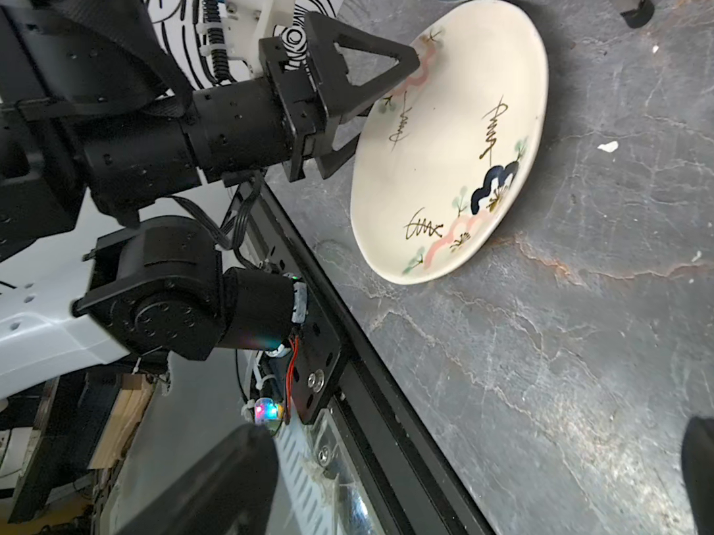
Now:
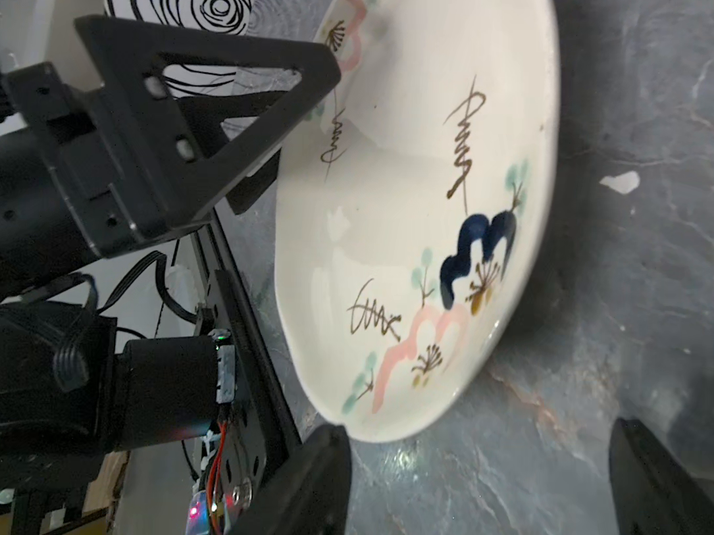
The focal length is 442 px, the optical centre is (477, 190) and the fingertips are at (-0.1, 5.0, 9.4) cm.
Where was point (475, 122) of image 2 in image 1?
[500, 119]
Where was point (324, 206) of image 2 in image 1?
[391, 166]
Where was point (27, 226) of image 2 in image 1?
[245, 124]
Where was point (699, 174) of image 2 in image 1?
[646, 140]
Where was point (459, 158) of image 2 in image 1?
[488, 138]
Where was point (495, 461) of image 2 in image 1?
[527, 301]
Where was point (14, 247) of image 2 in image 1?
[235, 137]
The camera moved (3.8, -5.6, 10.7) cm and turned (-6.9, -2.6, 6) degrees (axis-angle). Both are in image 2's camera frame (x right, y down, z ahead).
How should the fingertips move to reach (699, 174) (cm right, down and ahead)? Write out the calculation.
Same point in image 1: (646, 140)
Lens distortion: small
With the camera's turn undone = (646, 140) rotated by (6.9, 2.6, -6) degrees = (664, 64)
Parallax in y = 64 - 174 = -110 px
Pixels from centre = 64 - 190 = -126 px
Depth = (focal length * move down - pixels from centre * move ahead) / parallax = (442 * (-5.6) - (-126) * 10.7) / (-110) = (-2475.2 - (-1348.2)) / (-110) = -1127 / (-110) = 10.2 cm
Right of the camera = (x - centre x) * depth / focal length = (699 - 477) * 10.2 / 442 = 5.1 cm
Down from the camera = (y - centre y) * depth / focal length = (174 - 190) * 10.2 / 442 = -0.4 cm
From the fingertips = (right, down, depth) - fingertips = (5.1, -0.4, 10.2) - (-0.1, 5.0, 9.4) = (5.2, -5.4, 0.8) cm
Between the fingers? no
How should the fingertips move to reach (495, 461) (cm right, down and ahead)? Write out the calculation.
Same point in image 1: (527, 301)
Lens distortion: small
With the camera's turn undone = (527, 301) rotated by (6.9, 2.6, -6) degrees = (555, 240)
Parallax in y = 240 - 461 = -221 px
Pixels from centre = 240 - 190 = 50 px
Depth = (focal length * move down - pixels from centre * move ahead) / parallax = (442 * (-5.6) - 50 * 10.7) / (-221) = (-2475.2 - 535) / (-221) = -3010.2 / (-221) = 13.6 cm
Right of the camera: about 0.6 cm
Down from the camera: about 7.8 cm
From the fingertips = (right, down, depth) - fingertips = (0.6, 7.8, 13.6) - (-0.1, 5.0, 9.4) = (0.7, 2.8, 4.2) cm
Between the fingers? no
